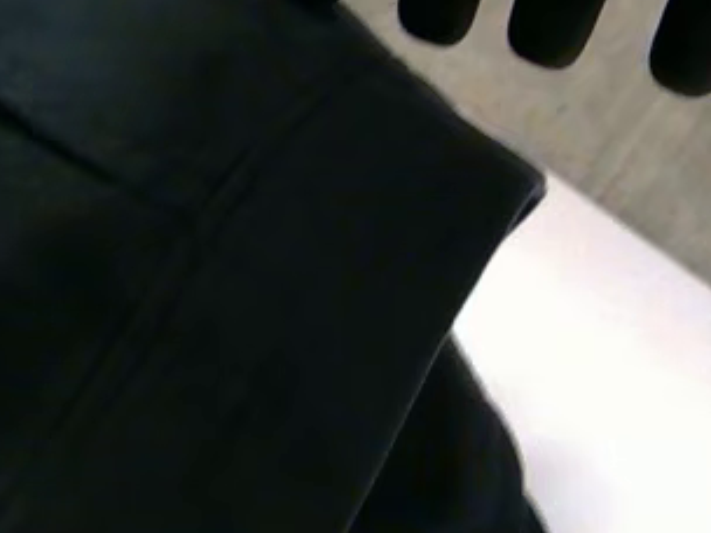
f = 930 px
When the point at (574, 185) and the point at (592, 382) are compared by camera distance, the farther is the point at (574, 185).
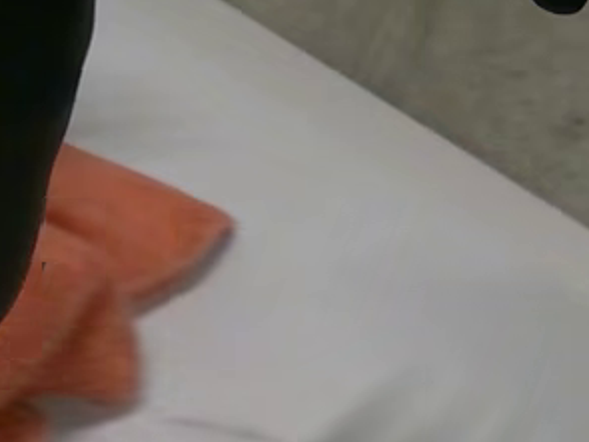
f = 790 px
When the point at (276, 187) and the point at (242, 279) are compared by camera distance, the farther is the point at (276, 187).
